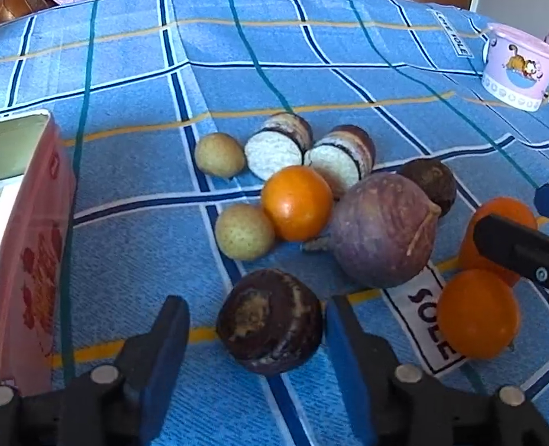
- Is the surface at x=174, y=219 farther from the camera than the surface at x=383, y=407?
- Yes
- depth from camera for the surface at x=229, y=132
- 23.2 cm
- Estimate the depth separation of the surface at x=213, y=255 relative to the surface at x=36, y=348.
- 5.6 cm
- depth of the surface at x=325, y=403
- 11.9 cm
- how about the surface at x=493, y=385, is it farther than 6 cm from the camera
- Yes
